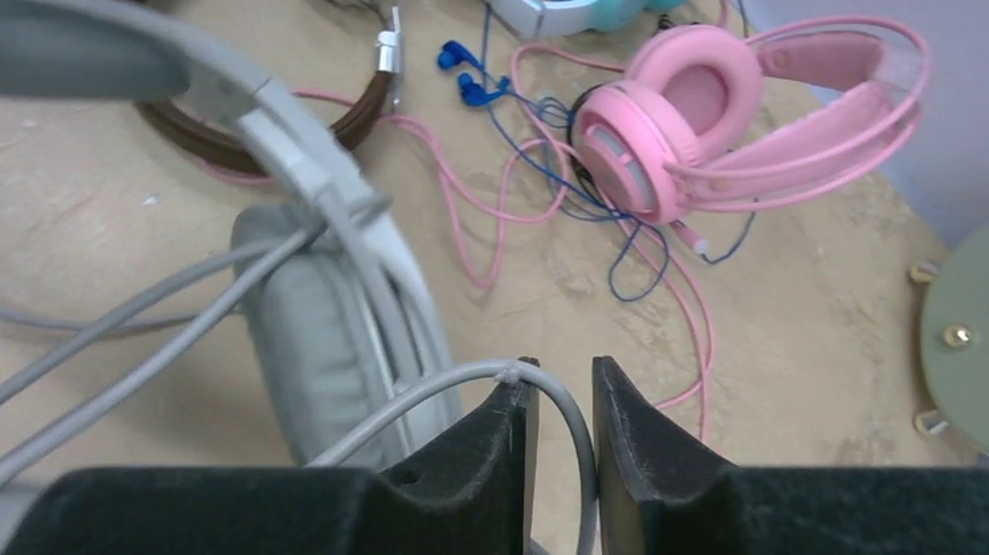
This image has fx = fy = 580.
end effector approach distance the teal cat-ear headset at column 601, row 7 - 352 millimeters
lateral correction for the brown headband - 188 millimeters to the left
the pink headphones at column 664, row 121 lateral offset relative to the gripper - 58 millimeters to the right
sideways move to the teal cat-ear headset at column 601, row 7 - 23 millimeters to the right
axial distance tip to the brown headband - 176 millimeters
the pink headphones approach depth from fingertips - 226 millimeters
